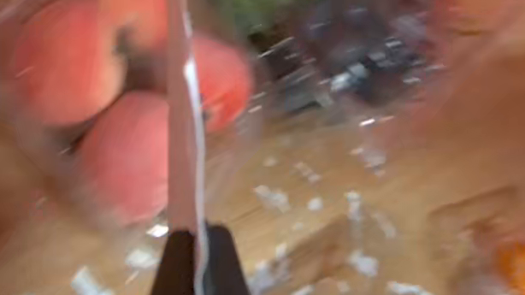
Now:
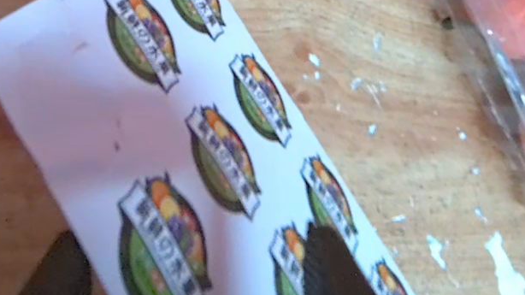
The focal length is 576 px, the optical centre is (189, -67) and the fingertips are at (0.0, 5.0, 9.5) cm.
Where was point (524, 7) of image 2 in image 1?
[39, 88]
